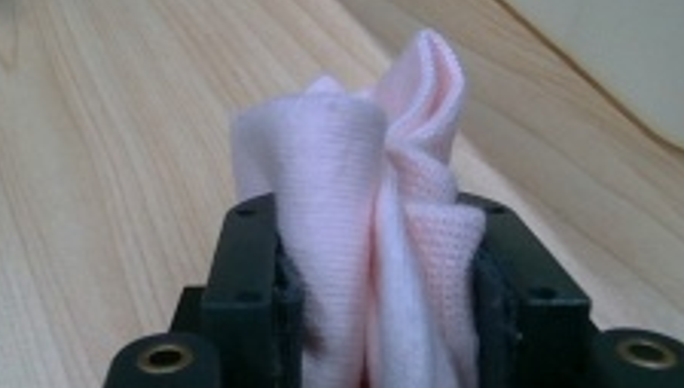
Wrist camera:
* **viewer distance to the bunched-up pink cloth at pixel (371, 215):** 92 millimetres.
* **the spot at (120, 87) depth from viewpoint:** 202 millimetres.
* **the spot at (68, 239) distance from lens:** 172 millimetres.
